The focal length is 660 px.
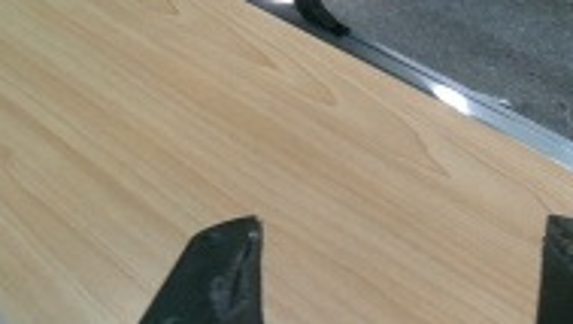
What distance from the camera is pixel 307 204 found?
359mm

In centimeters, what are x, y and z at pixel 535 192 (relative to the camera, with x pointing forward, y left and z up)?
(35.3, -13.7, -1.7)

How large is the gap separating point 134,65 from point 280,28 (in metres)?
0.10

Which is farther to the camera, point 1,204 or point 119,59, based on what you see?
point 119,59

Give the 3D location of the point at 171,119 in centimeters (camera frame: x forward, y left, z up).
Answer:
(41.1, 6.8, 2.5)

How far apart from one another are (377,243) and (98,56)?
235mm

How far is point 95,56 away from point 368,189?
0.694 feet

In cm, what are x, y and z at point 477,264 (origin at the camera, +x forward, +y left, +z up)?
(32.5, -9.7, -5.2)

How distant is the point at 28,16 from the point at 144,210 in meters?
0.20

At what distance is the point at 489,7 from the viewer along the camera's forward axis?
1476mm

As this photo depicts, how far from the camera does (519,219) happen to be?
0.34m

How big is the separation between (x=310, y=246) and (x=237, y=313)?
0.855ft

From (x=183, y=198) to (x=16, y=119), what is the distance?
0.417ft

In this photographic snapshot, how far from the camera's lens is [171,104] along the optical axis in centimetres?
42.0

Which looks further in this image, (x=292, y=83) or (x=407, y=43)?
(x=407, y=43)

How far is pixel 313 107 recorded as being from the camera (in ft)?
1.34

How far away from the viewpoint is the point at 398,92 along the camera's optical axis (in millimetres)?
414

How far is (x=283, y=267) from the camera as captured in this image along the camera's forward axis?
333mm

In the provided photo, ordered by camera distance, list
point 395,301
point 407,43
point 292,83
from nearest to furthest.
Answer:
1. point 395,301
2. point 292,83
3. point 407,43

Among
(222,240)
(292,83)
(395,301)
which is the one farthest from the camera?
(292,83)

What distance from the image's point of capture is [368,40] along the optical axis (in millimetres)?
1414

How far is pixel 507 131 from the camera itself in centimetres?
122.6
